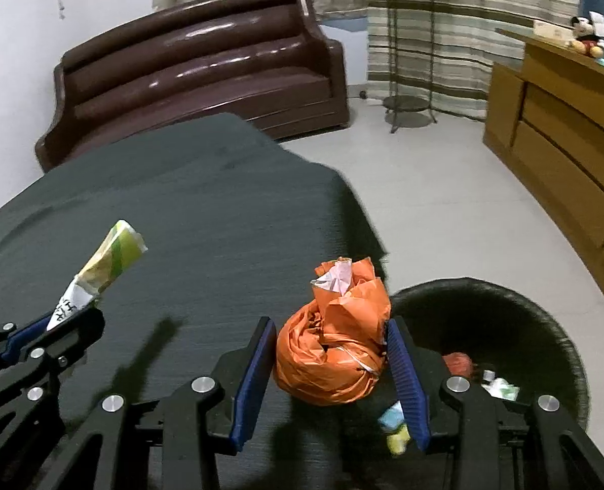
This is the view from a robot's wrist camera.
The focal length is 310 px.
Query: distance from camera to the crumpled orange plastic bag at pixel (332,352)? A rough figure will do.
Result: That's 10 cm.
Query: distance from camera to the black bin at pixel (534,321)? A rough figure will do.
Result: That's 24 cm.
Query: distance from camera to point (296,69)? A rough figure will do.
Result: That's 171 cm.
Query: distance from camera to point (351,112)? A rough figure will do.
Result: That's 189 cm.
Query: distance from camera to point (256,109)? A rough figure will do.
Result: That's 153 cm.
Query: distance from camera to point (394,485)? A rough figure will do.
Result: That's 16 cm.
